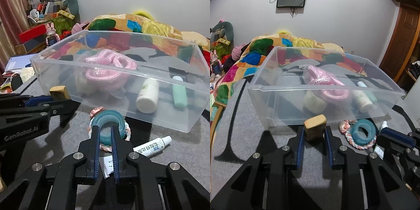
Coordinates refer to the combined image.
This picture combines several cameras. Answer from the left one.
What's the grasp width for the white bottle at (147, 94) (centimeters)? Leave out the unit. 2
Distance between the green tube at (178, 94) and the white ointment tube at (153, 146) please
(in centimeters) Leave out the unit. 6
